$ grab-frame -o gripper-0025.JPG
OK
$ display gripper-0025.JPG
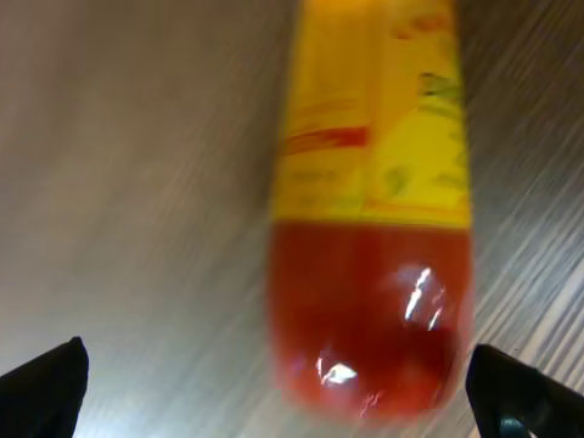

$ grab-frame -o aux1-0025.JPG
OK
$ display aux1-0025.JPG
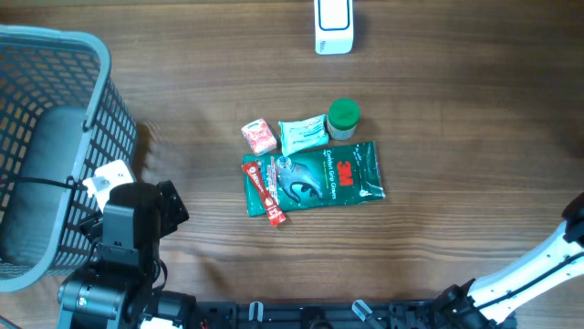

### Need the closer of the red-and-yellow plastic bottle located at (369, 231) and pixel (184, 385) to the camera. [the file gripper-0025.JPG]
red-and-yellow plastic bottle located at (369, 231)

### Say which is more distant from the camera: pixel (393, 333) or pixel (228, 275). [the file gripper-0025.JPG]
pixel (228, 275)

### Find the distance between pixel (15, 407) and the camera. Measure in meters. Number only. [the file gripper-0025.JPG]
0.068

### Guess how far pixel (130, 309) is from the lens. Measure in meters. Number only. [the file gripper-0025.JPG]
0.154

